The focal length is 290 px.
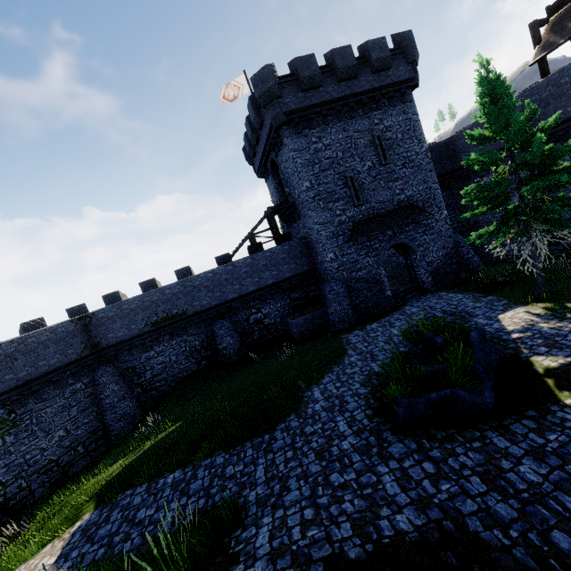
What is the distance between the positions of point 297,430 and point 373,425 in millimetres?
2686

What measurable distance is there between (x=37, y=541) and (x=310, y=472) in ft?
33.4

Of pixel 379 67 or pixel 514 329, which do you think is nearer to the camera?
pixel 514 329

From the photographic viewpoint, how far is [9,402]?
15977 mm

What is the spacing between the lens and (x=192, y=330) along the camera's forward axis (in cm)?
2111

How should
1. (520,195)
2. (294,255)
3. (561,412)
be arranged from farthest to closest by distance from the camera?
(294,255) → (520,195) → (561,412)

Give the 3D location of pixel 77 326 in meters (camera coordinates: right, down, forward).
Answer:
(-13.77, 2.68, 18.88)

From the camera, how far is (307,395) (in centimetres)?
1177

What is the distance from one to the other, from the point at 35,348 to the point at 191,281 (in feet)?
31.9

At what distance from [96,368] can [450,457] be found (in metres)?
21.4

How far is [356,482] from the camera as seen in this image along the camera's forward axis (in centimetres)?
640

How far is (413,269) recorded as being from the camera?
21.5 metres

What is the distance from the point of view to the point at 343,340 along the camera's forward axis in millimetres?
16359

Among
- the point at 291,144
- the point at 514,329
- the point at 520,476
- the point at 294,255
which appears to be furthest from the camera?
the point at 294,255

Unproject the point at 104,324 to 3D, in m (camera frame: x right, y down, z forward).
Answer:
(-12.33, 2.65, 19.48)

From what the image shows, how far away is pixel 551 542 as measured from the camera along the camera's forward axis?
180 inches

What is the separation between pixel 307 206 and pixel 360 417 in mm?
14055

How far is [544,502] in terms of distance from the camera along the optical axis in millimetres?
5117

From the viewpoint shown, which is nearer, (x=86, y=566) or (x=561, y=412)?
(x=561, y=412)

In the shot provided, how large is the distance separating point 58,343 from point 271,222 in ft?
53.9

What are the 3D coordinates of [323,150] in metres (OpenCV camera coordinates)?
(2.50, -8.93, 18.86)

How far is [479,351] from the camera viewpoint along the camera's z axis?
856cm

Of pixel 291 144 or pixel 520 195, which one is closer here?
pixel 520 195
